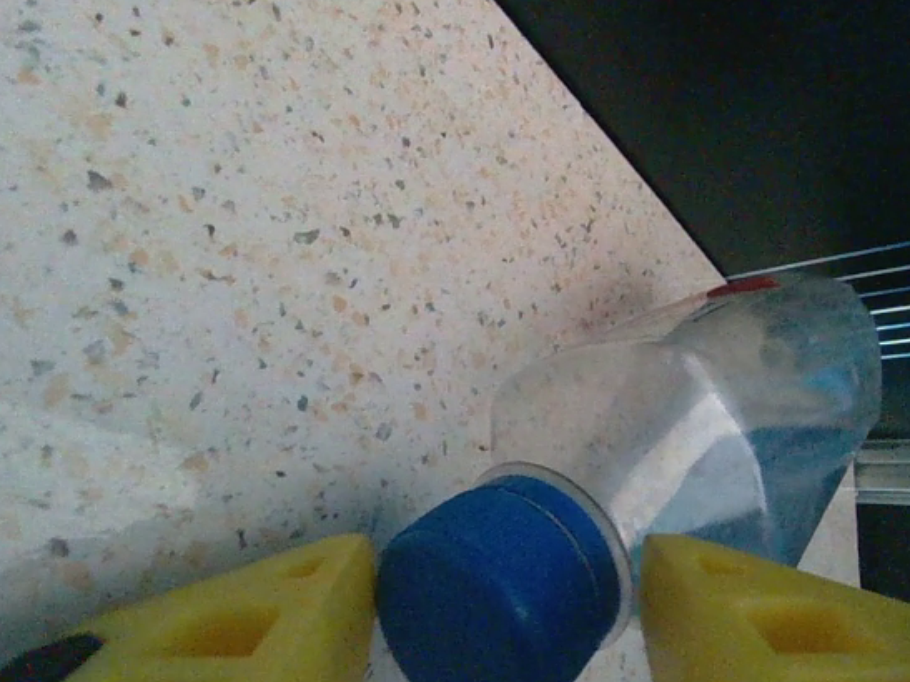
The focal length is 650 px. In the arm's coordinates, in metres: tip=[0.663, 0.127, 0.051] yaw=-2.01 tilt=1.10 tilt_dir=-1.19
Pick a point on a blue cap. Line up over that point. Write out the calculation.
Blue cap: pixel (494, 593)
Going straight down, the gripper lands at: (506, 566)
Error right in the picture ≈ -0.015 m
Error up in the picture ≈ -0.001 m
Picture right, in the arm's axes = (cos(yaw), sin(yaw)) = (cos(-2.01), sin(-2.01)) = (-0.425, -0.905)
Picture up, in the arm's axes = (-sin(yaw), cos(yaw)) = (0.905, -0.425)
Move = error right × picture right + error up × picture up = -0.015 × (-0.425, -0.905) + (-0.001) × (0.905, -0.425) = (0.005, 0.014) m
New position = tip + move = (0.663, 0.127) + (0.005, 0.014) = (0.668, 0.141) m
Length of the move = √(0.005² + 0.014²) = 0.015 m
Lined up to begin with (within 0.02 m)? 0.015 < 0.02, so yes
